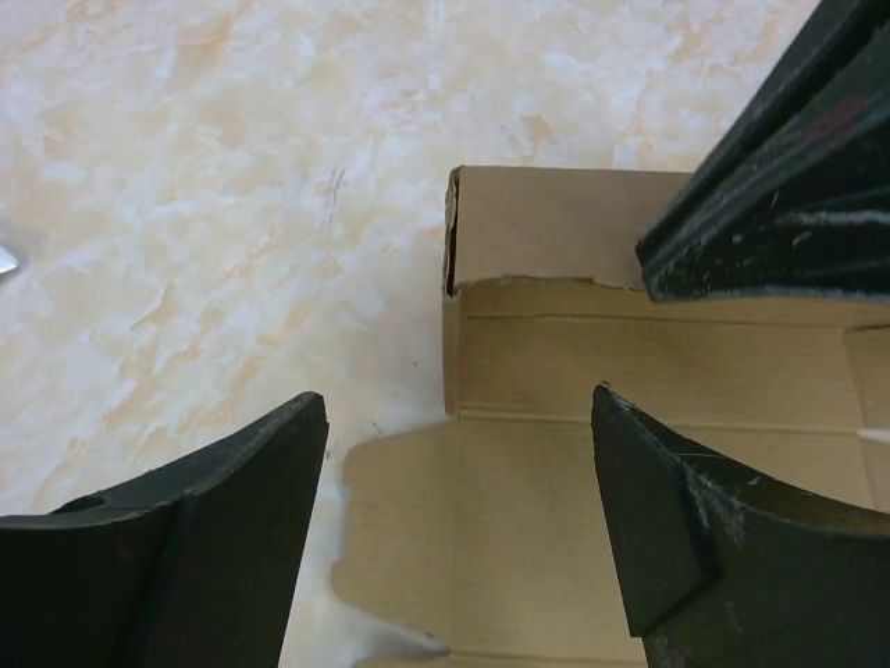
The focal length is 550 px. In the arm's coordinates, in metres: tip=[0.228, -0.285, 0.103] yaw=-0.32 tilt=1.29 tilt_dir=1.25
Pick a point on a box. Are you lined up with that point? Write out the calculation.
Box: pixel (477, 539)
Going straight down, the gripper lands at: (460, 466)
Gap right in the image ≈ 0.006 m
Gap up in the image ≈ -0.028 m
Image right, in the arm's axes = (cos(yaw), sin(yaw)) = (cos(-0.32), sin(-0.32)) = (0.949, -0.315)
Image up, in the arm's axes = (-sin(yaw), cos(yaw)) = (0.315, 0.949)
Move = gap right × image right + gap up × image up = 0.006 × (0.949, -0.315) + (-0.028) × (0.315, 0.949) = (-0.003, -0.028) m
Goal = tip + move = (0.228, -0.285) + (-0.003, -0.028) = (0.225, -0.313) m
Distance to move = √((-0.003)² + (-0.028)²) = 0.028 m
Lined up (within 0.02 m)? 0.028 ≥ 0.02, so no
